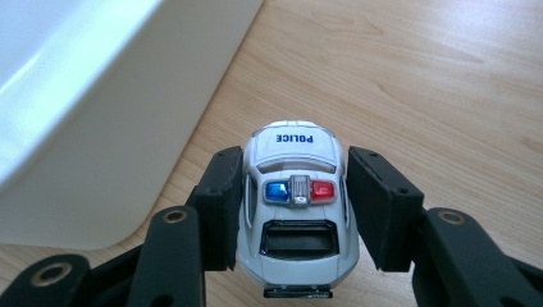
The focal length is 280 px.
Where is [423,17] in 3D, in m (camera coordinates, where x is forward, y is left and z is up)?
(0.219, -0.121, 0.108)

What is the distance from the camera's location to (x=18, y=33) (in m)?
0.233

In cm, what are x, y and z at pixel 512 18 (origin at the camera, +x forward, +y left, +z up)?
(20.8, -18.2, 10.1)

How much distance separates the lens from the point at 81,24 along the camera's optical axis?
10.16 inches

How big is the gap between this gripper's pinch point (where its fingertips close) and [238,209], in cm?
3.1

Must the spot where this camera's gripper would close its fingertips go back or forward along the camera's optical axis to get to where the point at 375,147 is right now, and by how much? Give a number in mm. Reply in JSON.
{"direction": "forward", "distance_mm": 63}

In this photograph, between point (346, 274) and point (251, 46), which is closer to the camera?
point (346, 274)

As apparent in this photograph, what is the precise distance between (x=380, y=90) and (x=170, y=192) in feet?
0.516

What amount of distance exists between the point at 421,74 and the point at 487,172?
3.04 inches

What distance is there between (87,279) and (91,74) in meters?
0.073

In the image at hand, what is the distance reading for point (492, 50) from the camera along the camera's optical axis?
198 millimetres

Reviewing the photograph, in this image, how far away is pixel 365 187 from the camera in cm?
8.6

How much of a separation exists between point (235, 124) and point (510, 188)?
170 mm

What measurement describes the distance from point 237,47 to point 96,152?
140mm

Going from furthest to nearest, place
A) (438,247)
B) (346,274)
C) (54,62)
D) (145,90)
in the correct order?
(54,62) → (145,90) → (346,274) → (438,247)

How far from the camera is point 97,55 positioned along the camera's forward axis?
0.102 metres

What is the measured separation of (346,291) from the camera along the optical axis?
0.143 meters

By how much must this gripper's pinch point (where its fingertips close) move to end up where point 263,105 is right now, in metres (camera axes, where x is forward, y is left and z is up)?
(0.086, 0.014, 0.040)

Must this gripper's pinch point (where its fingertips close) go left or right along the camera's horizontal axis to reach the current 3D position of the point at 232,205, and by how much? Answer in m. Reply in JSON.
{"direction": "left", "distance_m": 0.020}

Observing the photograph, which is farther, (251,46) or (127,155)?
(251,46)

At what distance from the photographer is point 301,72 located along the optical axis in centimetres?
20.8

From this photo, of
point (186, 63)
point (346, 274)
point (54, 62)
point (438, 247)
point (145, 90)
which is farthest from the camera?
point (54, 62)

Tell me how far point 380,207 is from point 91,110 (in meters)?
0.106

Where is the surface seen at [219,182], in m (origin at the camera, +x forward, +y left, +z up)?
(0.079, 0.014, -0.008)

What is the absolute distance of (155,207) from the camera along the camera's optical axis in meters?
0.174

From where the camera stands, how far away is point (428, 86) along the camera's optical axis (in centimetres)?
19.1

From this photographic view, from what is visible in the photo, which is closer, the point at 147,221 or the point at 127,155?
the point at 127,155
